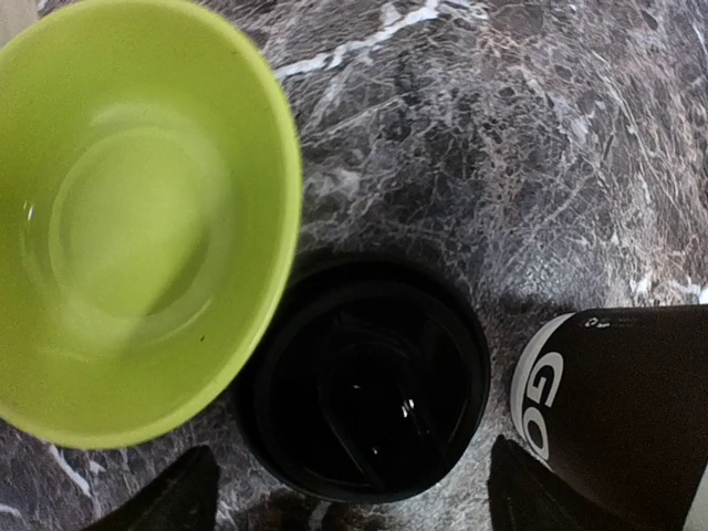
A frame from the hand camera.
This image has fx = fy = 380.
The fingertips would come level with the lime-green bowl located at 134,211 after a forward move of 4.4 cm.
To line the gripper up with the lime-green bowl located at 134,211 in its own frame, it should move 7.0 cm to the left and 5.9 cm up.
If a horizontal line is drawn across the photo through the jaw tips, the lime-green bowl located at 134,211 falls above it.
